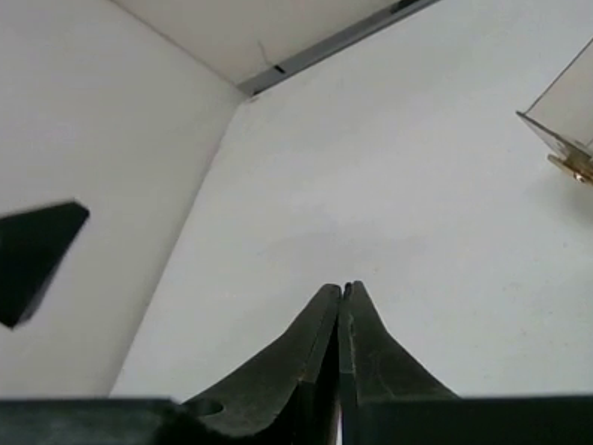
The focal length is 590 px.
Is the spot at <244, 130> in front of the spot at <557, 417>, as seen from the camera?
No

Which lies at a shorter distance from the camera: the spot at <172, 187> or the spot at <402, 108>? Tell me briefly.
Going with the spot at <402, 108>.

So how far is the spot at <557, 417> from the spot at <402, 108>? Tell me briefly.
Looks like 582 mm.

What is the Euclidean distance between the spot at <44, 194> and the spot at <575, 41>? Tell me briefly.
669 mm or so.

Depth estimate for the spot at <575, 41>, please. Answer in a sentence.
The depth is 441 mm.

I want to know how far the spot at <292, 151> is from the camera. Tell me briefly.
738 mm.

